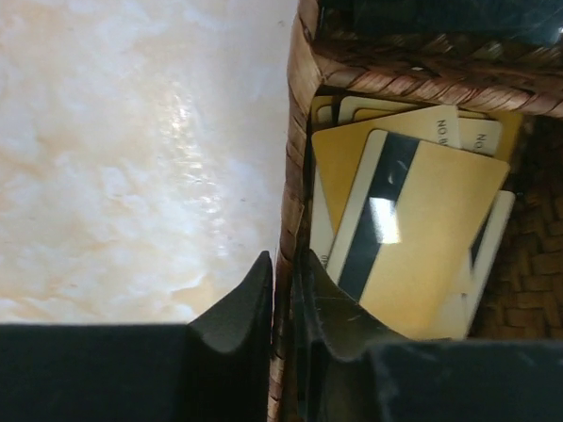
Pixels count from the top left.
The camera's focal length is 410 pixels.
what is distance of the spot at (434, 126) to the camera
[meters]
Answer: 0.142
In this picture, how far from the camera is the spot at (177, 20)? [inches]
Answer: 6.4
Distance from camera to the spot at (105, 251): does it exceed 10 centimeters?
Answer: yes
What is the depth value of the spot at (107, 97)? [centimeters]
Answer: 18.1
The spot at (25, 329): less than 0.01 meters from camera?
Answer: no
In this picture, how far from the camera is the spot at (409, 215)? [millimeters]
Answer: 156
